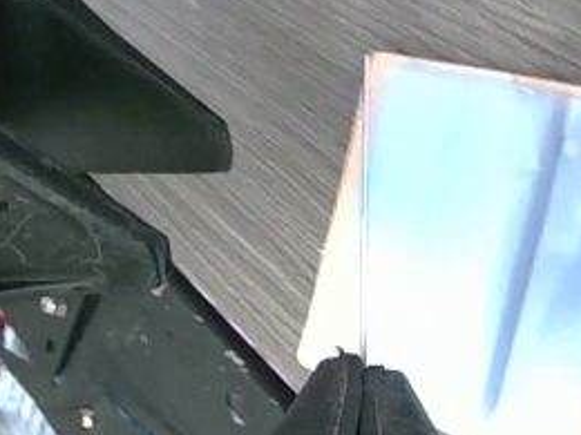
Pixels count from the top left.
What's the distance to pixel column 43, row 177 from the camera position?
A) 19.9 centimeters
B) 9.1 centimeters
A
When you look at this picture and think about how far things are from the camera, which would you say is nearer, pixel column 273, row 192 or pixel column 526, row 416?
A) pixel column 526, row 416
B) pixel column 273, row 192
A
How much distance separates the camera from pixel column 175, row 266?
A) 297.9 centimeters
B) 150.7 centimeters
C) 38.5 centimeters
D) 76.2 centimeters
C
